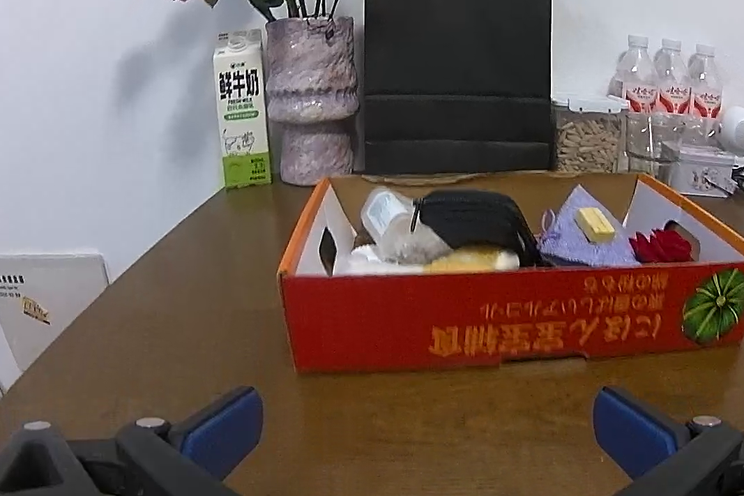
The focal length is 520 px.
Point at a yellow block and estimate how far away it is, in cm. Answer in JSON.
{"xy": [597, 222], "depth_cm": 40.8}
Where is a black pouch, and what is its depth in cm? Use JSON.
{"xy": [474, 218], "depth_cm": 36.7}
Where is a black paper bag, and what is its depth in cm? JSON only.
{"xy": [457, 63], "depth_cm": 68.2}
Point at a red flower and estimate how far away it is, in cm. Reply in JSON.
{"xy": [659, 245], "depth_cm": 39.0}
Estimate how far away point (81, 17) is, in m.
0.742
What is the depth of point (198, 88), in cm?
80.6
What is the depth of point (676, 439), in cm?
9.8
